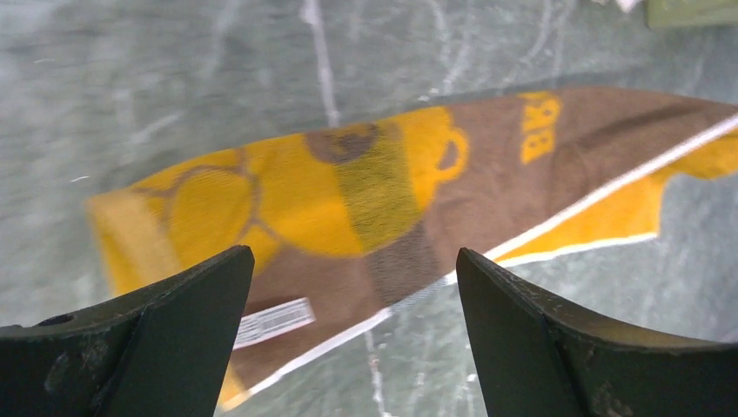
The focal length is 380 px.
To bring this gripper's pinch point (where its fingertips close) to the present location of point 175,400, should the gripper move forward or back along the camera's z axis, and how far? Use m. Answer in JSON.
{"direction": "back", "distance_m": 0.058}

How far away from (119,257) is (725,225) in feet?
2.16

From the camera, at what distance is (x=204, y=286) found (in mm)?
106

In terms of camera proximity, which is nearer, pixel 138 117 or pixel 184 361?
pixel 184 361

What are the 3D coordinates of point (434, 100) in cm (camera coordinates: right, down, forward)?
(4.7, -7.8, 26.5)

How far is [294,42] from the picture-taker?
218 mm

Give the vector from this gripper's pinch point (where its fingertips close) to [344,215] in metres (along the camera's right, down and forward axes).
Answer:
(-0.009, -0.015, 0.086)

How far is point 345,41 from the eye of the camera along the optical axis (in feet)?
0.76

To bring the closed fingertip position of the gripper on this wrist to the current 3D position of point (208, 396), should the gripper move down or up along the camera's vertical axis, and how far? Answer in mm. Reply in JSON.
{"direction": "down", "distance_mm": 38}

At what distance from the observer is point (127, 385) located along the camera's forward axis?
0.07 metres

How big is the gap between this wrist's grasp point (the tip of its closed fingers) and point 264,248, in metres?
0.09

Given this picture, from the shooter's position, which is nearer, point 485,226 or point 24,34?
point 24,34

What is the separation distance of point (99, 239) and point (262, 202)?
3.21 inches

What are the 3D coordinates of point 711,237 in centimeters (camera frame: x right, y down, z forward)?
(43.3, 3.4, 46.8)

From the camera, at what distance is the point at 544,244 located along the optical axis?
0.32 metres

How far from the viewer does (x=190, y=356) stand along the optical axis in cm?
9.9

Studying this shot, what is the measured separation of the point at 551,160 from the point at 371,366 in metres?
0.22

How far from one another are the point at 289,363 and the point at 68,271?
0.13 meters

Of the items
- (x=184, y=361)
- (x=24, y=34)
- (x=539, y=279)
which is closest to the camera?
(x=184, y=361)

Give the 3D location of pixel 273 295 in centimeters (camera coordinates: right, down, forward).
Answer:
(-5.6, 5.1, 22.4)

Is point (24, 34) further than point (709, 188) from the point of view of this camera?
No

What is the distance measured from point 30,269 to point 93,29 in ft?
0.39

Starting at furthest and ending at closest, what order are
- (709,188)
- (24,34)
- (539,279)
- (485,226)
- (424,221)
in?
1. (709,188)
2. (539,279)
3. (485,226)
4. (424,221)
5. (24,34)

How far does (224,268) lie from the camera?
0.396 feet

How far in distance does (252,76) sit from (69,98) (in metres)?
0.09

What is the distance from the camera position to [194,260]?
202 millimetres

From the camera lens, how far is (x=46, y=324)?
0.253ft
